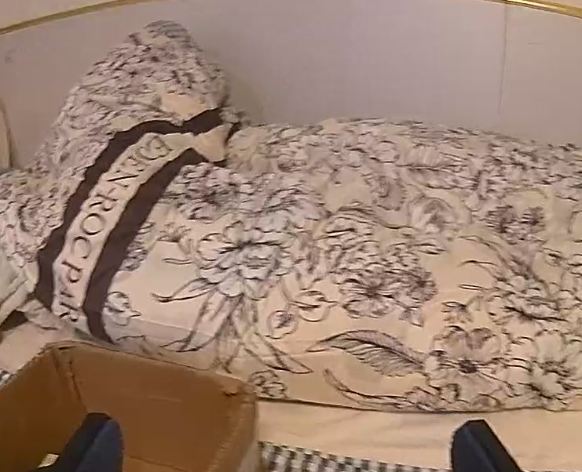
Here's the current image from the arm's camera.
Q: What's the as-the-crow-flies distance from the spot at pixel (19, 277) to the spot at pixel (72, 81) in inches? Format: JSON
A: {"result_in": 41.0}
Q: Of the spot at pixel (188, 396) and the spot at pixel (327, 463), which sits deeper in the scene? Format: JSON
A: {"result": "spot at pixel (327, 463)"}
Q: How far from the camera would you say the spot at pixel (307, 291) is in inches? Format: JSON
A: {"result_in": 22.2}
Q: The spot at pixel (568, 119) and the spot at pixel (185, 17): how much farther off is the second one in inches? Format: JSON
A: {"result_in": 8.0}
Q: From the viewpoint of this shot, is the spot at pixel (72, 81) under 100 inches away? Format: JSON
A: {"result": true}
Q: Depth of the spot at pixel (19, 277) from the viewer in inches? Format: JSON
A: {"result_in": 24.4}
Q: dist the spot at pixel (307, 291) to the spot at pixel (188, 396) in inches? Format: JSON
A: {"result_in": 8.1}
